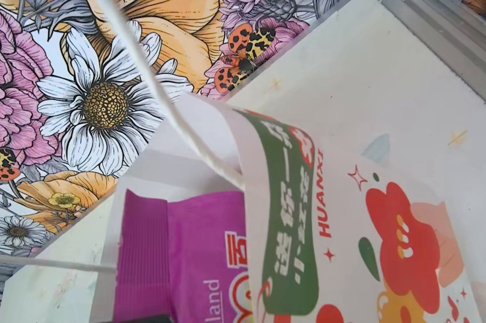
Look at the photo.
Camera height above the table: 14.2 inches
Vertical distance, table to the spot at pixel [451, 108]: 0.0 inches
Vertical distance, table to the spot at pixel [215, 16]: 4.7 inches
